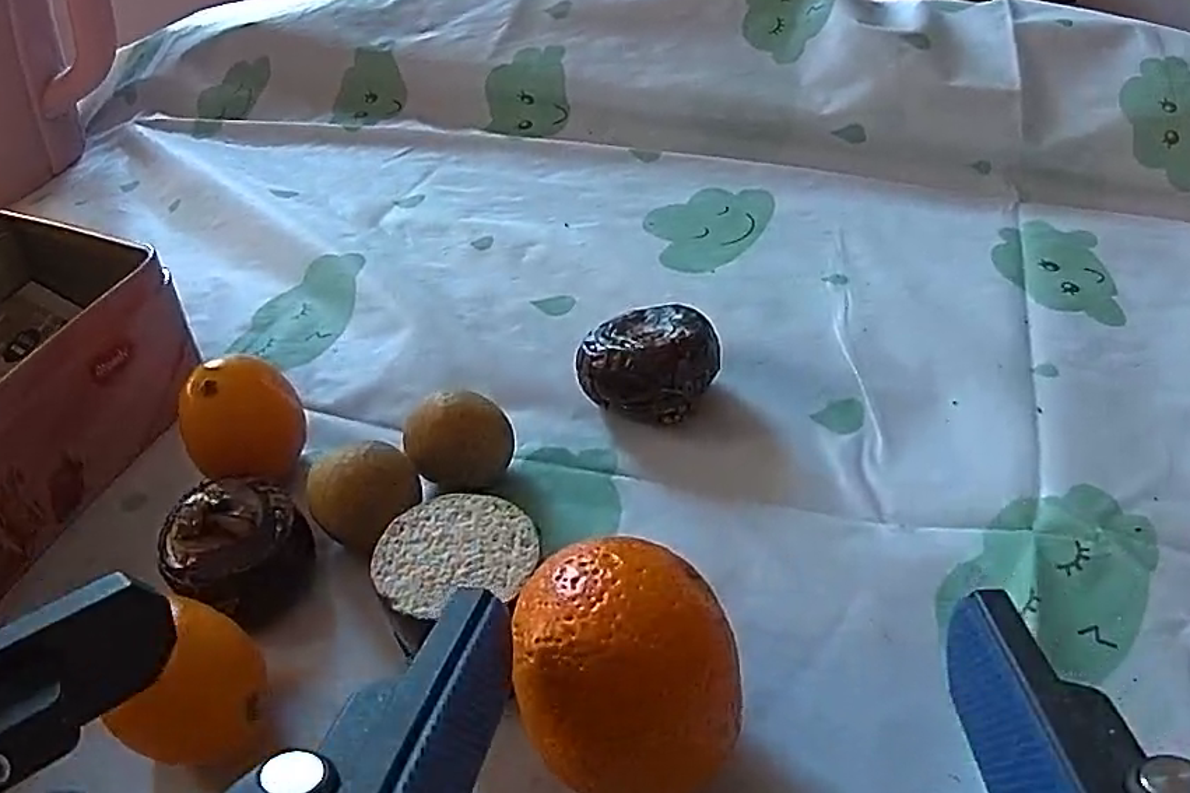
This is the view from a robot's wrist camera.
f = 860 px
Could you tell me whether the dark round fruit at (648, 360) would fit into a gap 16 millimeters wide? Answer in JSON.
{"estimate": false}
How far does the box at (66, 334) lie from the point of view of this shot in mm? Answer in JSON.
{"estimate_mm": 182}
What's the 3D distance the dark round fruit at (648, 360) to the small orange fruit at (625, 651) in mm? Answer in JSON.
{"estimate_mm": 99}
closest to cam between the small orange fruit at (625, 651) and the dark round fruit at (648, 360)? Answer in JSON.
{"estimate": "small orange fruit"}
